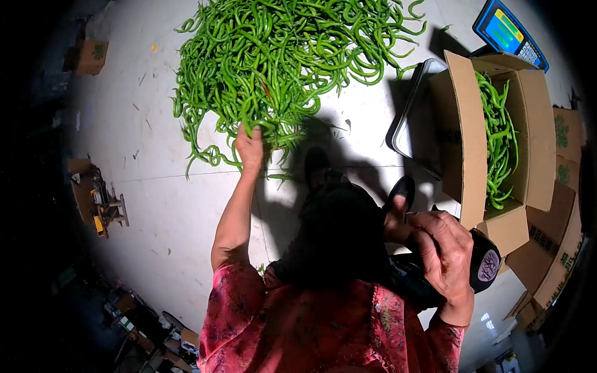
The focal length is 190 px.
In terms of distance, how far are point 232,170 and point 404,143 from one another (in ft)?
2.015

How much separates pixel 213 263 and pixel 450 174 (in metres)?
0.690

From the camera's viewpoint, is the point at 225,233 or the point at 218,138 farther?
the point at 218,138

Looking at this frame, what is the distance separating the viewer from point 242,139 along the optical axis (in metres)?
0.433

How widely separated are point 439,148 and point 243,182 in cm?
55.7

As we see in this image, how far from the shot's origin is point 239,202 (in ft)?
1.361

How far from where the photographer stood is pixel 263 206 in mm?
726

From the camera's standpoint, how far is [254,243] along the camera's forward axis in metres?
0.774

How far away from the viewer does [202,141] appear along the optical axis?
693 mm

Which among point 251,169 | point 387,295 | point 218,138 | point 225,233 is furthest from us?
point 218,138

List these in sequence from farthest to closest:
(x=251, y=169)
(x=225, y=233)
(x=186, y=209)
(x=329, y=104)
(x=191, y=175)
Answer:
(x=186, y=209) → (x=191, y=175) → (x=329, y=104) → (x=251, y=169) → (x=225, y=233)

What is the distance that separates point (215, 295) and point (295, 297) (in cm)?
13.2

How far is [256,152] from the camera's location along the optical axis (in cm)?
43.6

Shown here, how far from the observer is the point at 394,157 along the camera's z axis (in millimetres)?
601

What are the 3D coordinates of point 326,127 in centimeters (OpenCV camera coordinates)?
(7.2, -19.6, 59.8)

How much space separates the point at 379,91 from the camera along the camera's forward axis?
538 mm

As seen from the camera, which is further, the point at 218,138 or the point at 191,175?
the point at 191,175

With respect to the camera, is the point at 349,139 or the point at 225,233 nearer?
the point at 225,233

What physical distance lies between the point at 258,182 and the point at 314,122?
0.963ft

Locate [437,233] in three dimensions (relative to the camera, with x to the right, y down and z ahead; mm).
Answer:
(140, 47, 162)

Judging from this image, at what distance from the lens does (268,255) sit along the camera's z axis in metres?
0.806

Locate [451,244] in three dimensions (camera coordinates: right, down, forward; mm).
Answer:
(154, 59, 151)

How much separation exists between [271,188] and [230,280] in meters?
0.449
